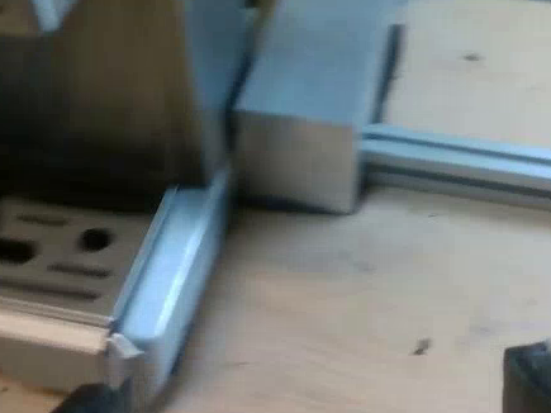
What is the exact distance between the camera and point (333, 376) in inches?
17.20

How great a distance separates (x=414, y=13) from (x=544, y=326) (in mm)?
341

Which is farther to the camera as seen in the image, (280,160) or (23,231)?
(280,160)

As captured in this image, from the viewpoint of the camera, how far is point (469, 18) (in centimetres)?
69.0

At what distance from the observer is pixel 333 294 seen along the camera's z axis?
1.569 ft

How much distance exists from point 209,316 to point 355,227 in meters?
0.118

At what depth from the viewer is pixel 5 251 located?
1.447ft

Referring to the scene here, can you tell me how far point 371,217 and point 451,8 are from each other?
0.273 meters

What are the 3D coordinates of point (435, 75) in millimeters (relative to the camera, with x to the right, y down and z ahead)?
(130, -106, 634)

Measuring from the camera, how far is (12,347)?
1.326 ft

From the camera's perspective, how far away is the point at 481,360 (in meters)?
0.443

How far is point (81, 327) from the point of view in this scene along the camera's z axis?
397mm

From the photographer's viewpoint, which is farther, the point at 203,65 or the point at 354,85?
the point at 354,85

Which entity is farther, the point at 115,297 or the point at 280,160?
the point at 280,160

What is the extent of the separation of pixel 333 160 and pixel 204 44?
0.112 meters

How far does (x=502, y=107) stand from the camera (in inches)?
23.77

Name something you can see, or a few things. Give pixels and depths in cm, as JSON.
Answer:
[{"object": "square aluminium block", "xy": [300, 120], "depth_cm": 47.6}]

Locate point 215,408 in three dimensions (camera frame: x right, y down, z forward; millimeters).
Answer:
(-33, 112, 424)
